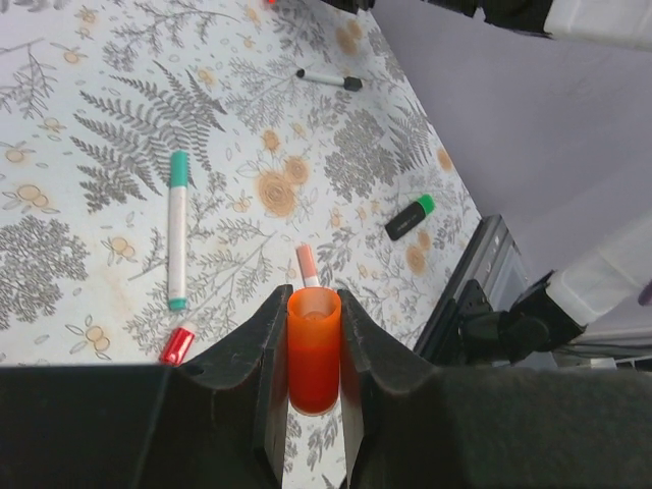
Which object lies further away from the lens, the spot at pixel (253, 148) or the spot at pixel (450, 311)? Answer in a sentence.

Of the spot at pixel (253, 148) and the spot at pixel (450, 311), the more distant from the viewpoint is the spot at pixel (450, 311).

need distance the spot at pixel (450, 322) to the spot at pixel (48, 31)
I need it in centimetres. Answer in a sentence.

Taking depth into account, the spot at pixel (450, 322) and the spot at pixel (48, 31) are 49.9 centimeters apart.

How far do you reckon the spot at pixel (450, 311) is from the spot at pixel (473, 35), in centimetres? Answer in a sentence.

In the real scene, the spot at pixel (450, 311) and the spot at pixel (473, 35) are separated by 41.1 centimeters, point to point.

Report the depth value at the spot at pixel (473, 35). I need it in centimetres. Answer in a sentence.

In camera coordinates, the spot at pixel (473, 35) has a depth of 59.1 centimeters.

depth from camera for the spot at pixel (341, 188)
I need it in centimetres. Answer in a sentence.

The spot at pixel (341, 188) appears at a camera distance of 44.7 centimeters.

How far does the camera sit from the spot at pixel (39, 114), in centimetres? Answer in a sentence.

From the lens, the spot at pixel (39, 114) is about 25.8 centimeters away.

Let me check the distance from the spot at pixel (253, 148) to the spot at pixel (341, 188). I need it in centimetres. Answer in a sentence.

From the spot at pixel (253, 148) to the spot at pixel (341, 188) it is 11.6 centimeters.

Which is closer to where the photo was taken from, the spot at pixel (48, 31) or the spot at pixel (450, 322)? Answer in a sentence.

Comparing the spot at pixel (48, 31) and the spot at pixel (450, 322), the smaller distance from the camera belongs to the spot at pixel (48, 31).

